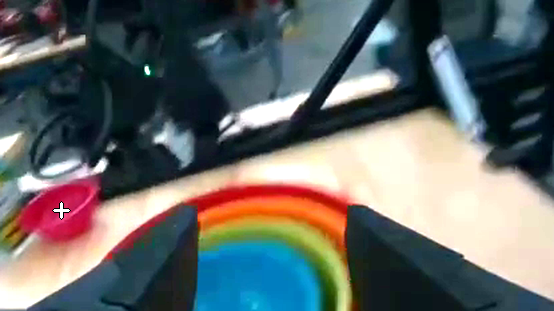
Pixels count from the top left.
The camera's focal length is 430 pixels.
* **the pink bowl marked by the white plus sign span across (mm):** 111
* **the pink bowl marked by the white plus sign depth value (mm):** 659
